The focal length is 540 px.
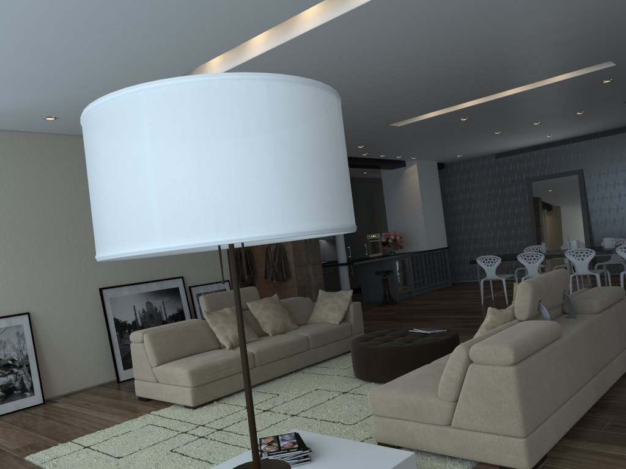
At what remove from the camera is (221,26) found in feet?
12.9

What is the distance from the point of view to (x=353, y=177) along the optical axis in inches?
557

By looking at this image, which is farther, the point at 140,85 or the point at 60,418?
the point at 60,418

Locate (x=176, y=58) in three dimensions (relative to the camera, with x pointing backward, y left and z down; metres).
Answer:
(-4.46, 1.12, -1.45)

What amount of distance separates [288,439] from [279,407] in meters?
1.55

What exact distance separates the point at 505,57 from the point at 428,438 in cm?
399

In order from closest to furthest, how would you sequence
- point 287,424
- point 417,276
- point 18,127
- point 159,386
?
point 287,424 < point 159,386 < point 18,127 < point 417,276

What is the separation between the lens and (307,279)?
940cm

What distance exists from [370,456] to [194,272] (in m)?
5.11

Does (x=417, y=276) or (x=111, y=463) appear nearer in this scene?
(x=111, y=463)

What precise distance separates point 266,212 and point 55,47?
3.54 m

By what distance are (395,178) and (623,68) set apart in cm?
646

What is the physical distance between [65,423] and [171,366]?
1.06 meters

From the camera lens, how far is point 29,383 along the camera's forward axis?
5.72m

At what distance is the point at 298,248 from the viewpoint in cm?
950

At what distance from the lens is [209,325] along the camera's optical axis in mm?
5620

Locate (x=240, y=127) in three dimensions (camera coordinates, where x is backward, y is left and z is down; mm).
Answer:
(-1172, 157, -232)

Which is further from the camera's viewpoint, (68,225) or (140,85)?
(68,225)

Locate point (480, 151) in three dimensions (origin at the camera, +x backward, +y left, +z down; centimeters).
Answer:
(-1217, -375, -186)

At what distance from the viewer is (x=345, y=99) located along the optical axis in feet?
20.8

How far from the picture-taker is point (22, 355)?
18.9 feet

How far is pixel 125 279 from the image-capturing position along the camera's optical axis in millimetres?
6781

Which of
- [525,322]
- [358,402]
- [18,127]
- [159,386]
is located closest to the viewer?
[525,322]
